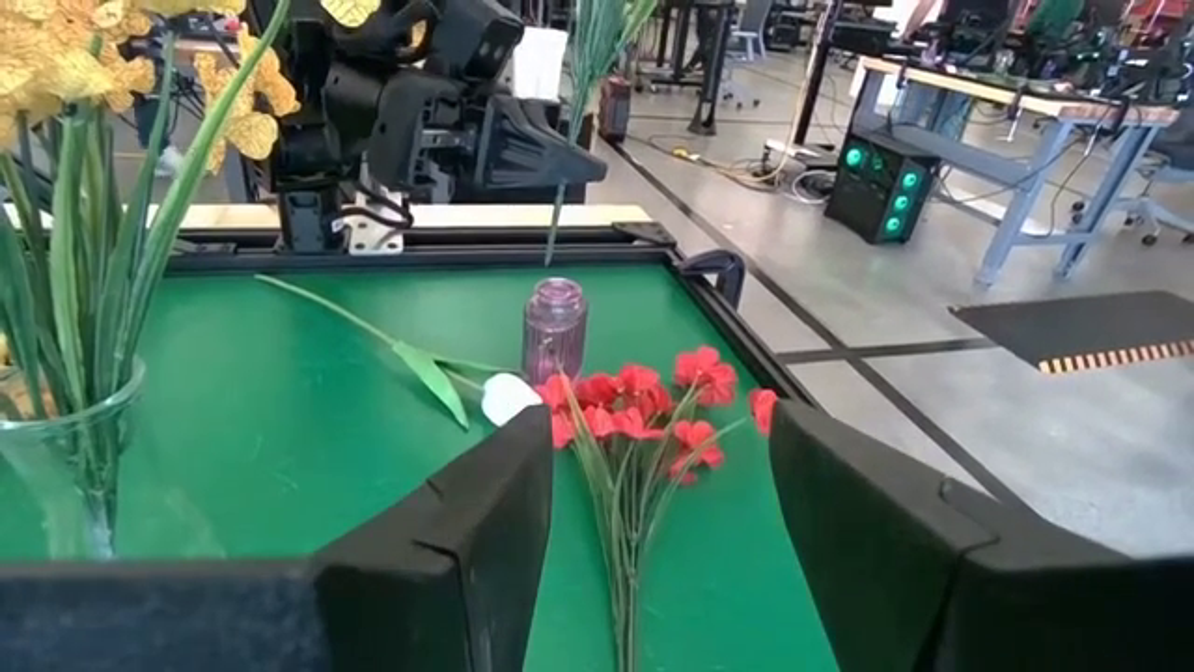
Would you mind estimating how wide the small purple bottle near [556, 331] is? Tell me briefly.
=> 4 centimetres
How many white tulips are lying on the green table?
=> There is one white tulip on the table.
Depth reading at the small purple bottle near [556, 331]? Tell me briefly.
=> Approximately 42 centimetres.
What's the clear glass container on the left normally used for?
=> It's a vase, used to hold and display flowers.
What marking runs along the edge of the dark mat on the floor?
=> It has a striped edge, alternating dark and light yellowish-orange.
